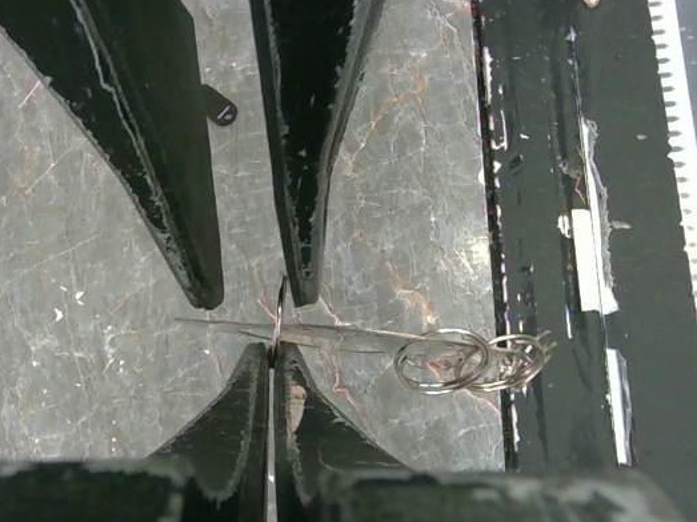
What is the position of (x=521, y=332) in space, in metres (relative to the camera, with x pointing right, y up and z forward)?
(0.114, -0.048, 0.401)

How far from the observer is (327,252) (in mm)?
436

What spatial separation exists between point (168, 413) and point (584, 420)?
291 millimetres

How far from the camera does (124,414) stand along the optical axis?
0.433m

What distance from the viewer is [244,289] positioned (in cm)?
43.9

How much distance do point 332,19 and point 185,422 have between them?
39.7cm

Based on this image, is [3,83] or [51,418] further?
[3,83]

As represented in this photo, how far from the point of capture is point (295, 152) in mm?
94

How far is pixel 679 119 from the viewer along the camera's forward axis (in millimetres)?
415

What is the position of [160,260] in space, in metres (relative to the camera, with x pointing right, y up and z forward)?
(-0.154, 0.001, 0.456)

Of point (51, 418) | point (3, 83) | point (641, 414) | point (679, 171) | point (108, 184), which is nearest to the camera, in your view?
point (641, 414)

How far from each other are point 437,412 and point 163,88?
1.123 ft

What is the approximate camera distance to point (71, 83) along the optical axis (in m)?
0.083

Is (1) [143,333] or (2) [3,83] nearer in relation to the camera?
(1) [143,333]

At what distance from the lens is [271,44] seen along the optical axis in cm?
8.1

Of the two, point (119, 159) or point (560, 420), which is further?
point (560, 420)

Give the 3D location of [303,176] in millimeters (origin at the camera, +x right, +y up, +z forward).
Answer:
(-8, 14, 98)

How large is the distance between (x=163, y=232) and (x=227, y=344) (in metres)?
0.339

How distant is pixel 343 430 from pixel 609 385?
341 millimetres

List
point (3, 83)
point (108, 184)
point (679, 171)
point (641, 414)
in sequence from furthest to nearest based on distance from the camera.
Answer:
point (3, 83), point (108, 184), point (679, 171), point (641, 414)

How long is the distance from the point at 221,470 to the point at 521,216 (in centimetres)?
37.7

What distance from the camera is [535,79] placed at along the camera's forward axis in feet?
1.438

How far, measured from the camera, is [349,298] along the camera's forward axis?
1.396ft
